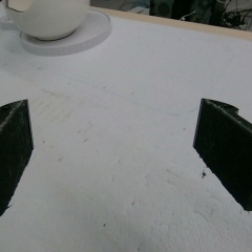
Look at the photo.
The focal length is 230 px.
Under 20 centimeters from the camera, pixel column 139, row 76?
No

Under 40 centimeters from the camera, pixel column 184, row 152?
Yes

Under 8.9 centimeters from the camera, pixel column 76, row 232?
No

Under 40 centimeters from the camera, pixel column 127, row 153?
Yes

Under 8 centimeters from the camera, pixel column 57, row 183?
No

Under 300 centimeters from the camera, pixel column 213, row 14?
Yes

